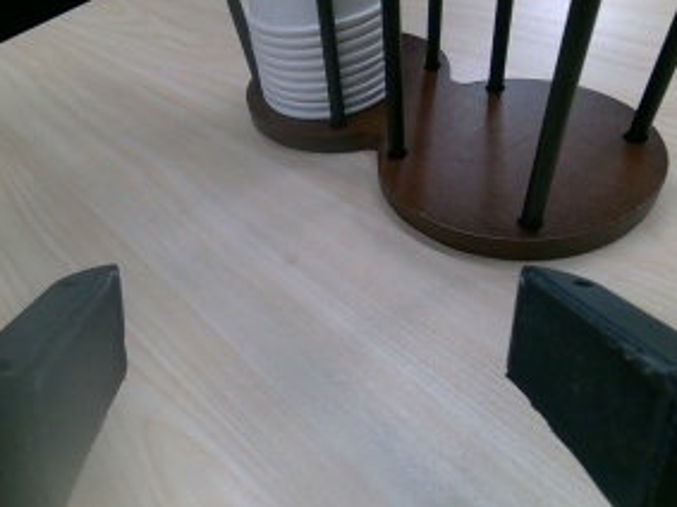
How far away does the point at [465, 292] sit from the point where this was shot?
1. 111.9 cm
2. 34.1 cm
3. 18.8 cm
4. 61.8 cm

3.

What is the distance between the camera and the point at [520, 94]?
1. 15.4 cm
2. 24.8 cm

2.

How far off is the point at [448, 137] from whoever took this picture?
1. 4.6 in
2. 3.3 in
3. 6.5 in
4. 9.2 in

4.

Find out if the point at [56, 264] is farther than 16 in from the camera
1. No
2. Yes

1.

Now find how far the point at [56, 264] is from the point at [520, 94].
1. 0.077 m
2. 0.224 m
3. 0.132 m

2.

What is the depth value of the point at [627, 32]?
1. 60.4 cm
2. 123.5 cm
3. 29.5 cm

3.

